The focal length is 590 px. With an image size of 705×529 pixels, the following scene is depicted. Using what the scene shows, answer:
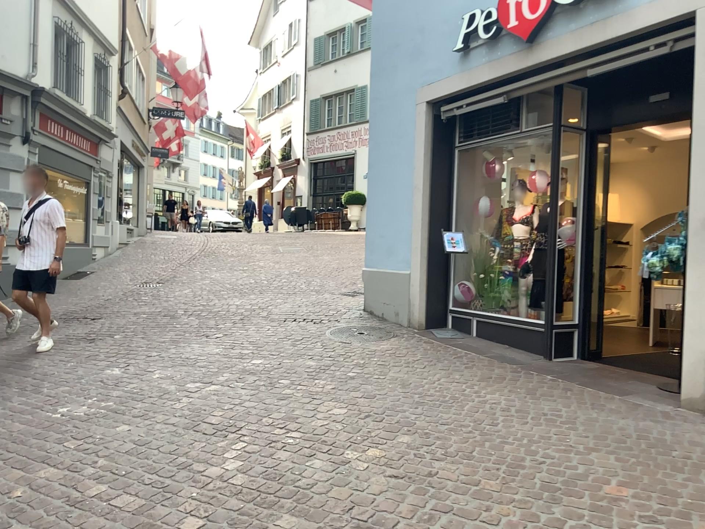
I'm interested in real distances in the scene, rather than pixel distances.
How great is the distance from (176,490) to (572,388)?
301cm

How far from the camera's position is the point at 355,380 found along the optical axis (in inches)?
183

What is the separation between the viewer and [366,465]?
304cm

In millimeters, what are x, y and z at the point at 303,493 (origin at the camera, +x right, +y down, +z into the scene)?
(-206, 1074, 2756)

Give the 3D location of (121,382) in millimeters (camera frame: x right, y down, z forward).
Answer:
(-1825, 956, 4738)

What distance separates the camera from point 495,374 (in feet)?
15.9

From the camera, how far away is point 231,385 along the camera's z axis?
14.9 ft

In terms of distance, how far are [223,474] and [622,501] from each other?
190 cm

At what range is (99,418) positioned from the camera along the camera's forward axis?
3.91 meters

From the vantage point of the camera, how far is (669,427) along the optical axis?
3.55m

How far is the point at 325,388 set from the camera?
4438 millimetres

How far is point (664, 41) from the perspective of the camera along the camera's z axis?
13.6 ft

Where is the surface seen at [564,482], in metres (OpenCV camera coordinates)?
(1.04, 1.04, 2.80)

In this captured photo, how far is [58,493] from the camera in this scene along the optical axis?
2854mm
